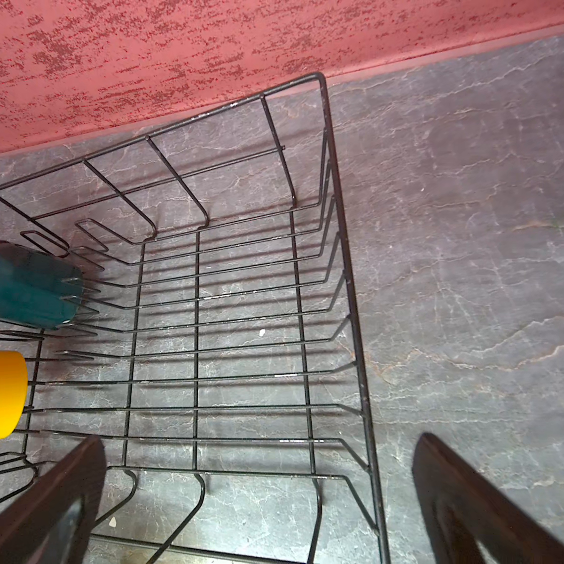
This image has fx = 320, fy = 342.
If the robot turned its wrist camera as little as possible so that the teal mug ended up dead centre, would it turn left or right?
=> left
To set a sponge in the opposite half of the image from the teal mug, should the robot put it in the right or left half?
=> right
